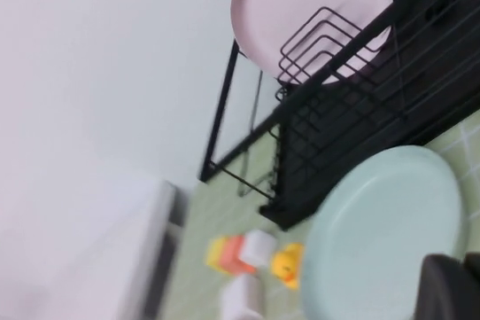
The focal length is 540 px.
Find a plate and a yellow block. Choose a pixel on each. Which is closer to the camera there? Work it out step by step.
Plate: at (393, 212), depth ≈ 48.9 cm
Yellow block: at (216, 244), depth ≈ 68.6 cm
Depths: 48.9 < 68.6
Closer: plate
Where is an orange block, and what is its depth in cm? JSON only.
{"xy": [230, 261], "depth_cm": 65.0}
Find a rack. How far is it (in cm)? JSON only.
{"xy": [429, 95], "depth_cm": 49.9}
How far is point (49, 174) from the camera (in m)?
1.08
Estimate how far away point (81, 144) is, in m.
1.01
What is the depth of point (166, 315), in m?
0.77
